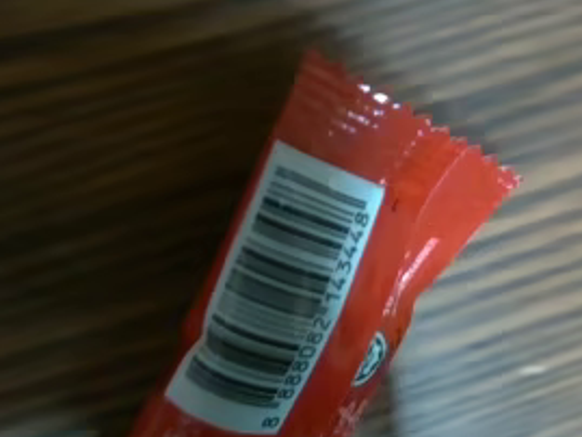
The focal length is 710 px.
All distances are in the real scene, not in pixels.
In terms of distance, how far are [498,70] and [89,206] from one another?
52 millimetres

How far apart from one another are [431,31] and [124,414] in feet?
0.205

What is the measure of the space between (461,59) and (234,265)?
1.47 inches

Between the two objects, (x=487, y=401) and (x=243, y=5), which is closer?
(x=243, y=5)

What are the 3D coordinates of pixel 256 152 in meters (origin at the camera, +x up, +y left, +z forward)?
(0.008, 0.004, 0.086)

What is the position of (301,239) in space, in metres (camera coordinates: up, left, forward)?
(-0.002, -0.001, 0.081)

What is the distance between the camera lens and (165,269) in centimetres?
8.9

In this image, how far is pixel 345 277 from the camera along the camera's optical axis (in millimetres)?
82

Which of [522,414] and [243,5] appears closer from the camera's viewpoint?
[243,5]

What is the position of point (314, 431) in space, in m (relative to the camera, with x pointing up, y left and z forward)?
(-0.027, -0.003, 0.087)

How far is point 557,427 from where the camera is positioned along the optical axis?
0.107 metres

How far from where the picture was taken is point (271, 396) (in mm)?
85

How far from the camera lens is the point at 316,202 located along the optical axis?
0.080 m

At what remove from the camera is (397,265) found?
3.33 inches

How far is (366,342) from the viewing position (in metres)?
0.086

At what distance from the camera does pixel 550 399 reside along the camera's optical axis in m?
0.105

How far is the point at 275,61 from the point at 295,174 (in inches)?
0.53

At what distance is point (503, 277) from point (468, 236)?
0.013 meters

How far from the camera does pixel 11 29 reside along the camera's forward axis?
7.8 centimetres

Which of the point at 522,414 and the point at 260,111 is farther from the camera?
the point at 522,414
